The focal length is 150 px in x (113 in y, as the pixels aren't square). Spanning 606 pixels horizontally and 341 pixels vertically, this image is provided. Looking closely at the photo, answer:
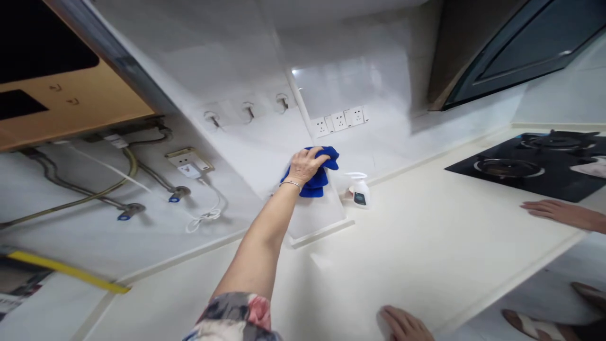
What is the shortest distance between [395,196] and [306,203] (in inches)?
17.61

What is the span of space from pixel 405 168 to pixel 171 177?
1.10 m

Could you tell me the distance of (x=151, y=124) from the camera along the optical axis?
1.196ft

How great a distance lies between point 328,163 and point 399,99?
547mm

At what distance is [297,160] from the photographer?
0.41 m

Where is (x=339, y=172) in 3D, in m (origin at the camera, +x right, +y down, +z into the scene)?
(0.156, 0.013, 0.758)

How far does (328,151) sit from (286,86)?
0.734 ft

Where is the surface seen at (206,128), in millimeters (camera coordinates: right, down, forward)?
(-217, -117, 330)

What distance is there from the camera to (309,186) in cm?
47.1

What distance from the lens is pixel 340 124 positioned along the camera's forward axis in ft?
2.07

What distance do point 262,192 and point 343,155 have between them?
436mm

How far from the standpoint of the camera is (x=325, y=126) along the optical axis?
0.61 meters

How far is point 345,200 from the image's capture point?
84.3 cm

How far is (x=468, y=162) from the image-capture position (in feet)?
2.85

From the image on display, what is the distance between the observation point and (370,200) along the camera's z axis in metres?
0.72

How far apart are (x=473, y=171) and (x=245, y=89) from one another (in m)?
1.23

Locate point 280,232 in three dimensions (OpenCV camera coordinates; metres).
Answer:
(-0.051, 0.156, 0.293)

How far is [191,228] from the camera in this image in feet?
2.02
